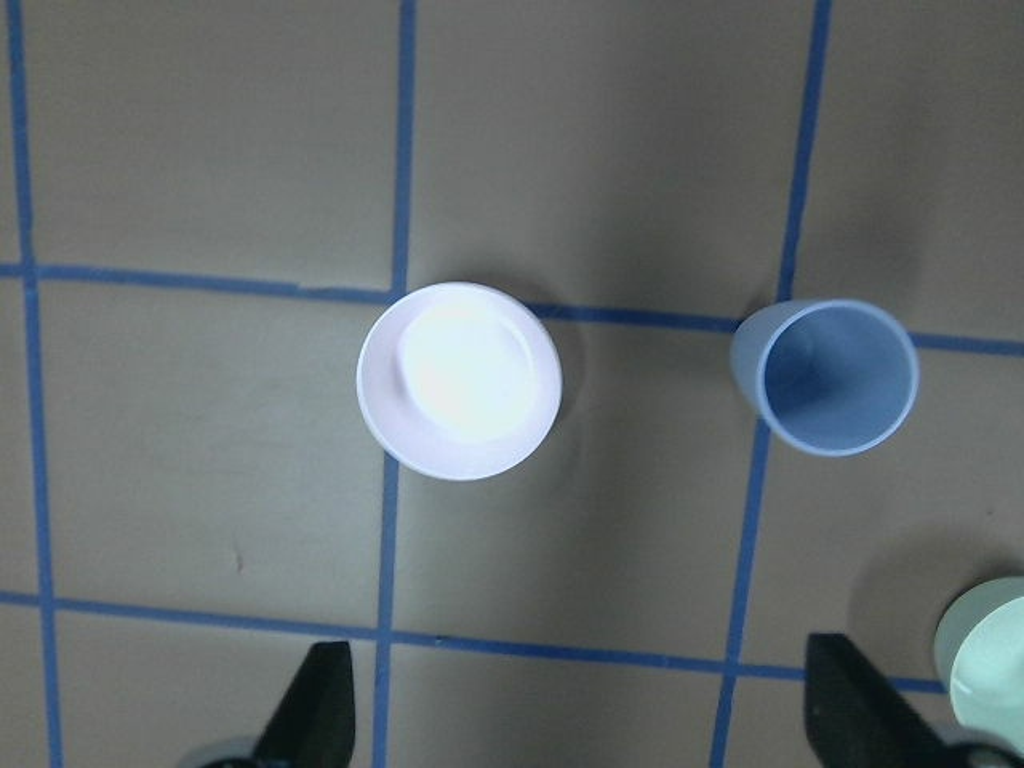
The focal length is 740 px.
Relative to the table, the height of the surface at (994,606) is two centimetres.
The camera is forty-seven centimetres above the table.
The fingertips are thirty-three centimetres off the table.
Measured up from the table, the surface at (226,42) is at zero centimetres.
